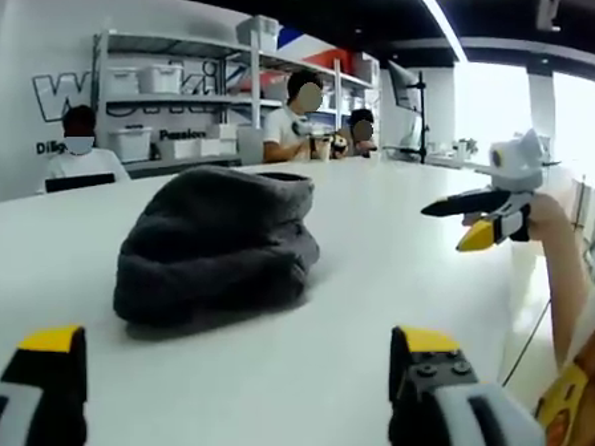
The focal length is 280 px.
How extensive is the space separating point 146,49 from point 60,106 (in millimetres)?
1196

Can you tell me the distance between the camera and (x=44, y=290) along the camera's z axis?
242mm

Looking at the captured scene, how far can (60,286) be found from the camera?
0.260 metres

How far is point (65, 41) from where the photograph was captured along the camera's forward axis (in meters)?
1.752

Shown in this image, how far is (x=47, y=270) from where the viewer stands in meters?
0.286

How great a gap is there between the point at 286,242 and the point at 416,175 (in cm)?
126.6

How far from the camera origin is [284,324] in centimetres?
26.7

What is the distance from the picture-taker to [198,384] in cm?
18.1

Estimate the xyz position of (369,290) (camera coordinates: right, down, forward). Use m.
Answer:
(0.092, 0.084, 0.336)

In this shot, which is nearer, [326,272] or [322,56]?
[326,272]

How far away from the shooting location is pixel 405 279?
35.8 cm

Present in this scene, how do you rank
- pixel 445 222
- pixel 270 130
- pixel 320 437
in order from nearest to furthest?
pixel 320 437 → pixel 445 222 → pixel 270 130

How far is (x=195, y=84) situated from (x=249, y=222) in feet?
12.101

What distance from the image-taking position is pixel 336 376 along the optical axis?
0.664 feet

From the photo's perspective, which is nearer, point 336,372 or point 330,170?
point 336,372

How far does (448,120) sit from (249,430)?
667.7 centimetres

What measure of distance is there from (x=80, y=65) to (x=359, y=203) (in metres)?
3.324

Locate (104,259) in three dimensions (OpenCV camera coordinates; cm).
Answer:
(-29.0, 6.2, 34.9)

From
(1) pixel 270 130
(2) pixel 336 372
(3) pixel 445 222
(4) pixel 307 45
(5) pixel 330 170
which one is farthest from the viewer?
(4) pixel 307 45

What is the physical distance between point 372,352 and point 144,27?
3830 millimetres

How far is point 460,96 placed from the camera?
5010 mm

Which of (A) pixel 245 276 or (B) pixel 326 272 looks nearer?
(A) pixel 245 276

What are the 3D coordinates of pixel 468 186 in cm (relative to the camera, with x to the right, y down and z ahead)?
(83.4, -15.5, 115.7)
